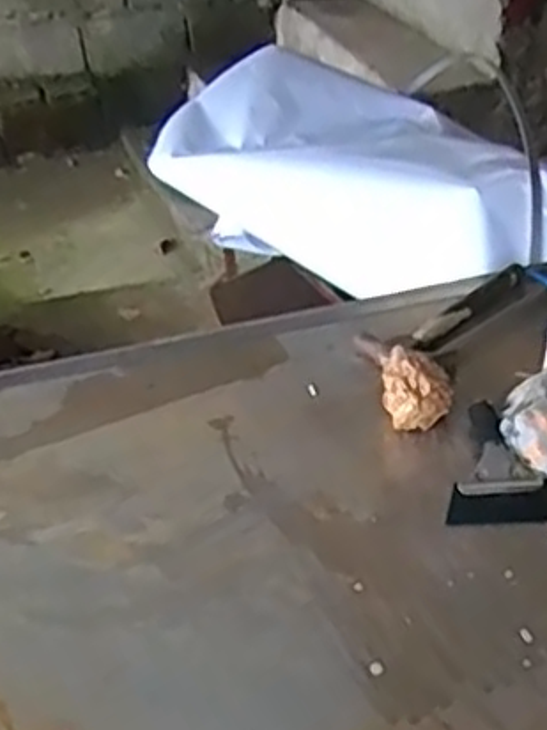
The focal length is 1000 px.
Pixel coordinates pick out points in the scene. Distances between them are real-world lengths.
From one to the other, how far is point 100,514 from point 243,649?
0.251m

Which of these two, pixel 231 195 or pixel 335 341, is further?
pixel 231 195

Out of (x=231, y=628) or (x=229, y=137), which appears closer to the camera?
(x=231, y=628)

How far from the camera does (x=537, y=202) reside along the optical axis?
1.526 meters

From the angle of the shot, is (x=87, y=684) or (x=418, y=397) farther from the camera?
(x=418, y=397)

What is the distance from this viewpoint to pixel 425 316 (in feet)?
4.278

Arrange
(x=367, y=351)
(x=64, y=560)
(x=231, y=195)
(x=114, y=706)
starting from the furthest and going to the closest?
(x=231, y=195) > (x=367, y=351) > (x=64, y=560) > (x=114, y=706)

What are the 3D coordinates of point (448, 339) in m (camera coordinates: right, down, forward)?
(0.227, -0.033, 1.281)

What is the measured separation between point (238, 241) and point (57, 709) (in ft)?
3.808

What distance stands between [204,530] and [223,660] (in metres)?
0.178

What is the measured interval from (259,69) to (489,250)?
29.80 inches

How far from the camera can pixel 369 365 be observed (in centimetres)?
125.2

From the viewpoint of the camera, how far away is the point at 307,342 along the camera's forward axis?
1294 mm

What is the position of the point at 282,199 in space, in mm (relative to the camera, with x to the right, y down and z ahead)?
(20, -295, 1848)

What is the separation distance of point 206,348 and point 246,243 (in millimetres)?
622

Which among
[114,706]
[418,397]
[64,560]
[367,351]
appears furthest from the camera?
[367,351]

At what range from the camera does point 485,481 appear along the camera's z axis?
1.033 meters

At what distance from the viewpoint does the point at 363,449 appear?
3.688 ft

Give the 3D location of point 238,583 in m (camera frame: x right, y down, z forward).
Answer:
(-0.034, 0.212, 0.965)

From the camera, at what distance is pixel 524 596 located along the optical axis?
91.8cm

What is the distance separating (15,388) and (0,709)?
475 millimetres

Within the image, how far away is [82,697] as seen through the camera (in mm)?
858

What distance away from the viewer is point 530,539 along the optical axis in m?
0.980
